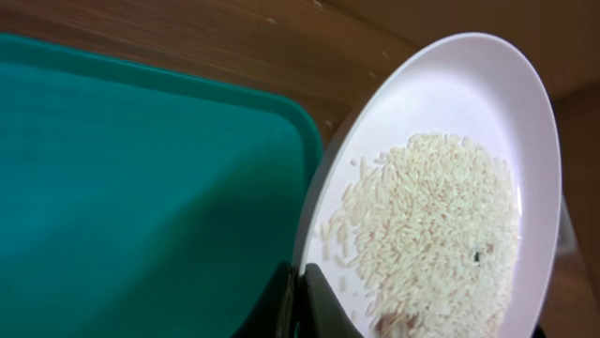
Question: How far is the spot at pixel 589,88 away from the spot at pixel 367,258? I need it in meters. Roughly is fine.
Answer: Estimated: 0.88 m.

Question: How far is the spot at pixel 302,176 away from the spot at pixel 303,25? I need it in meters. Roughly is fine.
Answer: Estimated: 0.21 m.

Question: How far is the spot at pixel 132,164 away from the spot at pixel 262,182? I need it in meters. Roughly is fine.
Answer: Estimated: 0.11 m.

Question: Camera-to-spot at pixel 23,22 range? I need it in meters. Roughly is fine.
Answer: The spot at pixel 23,22 sits about 0.23 m away.

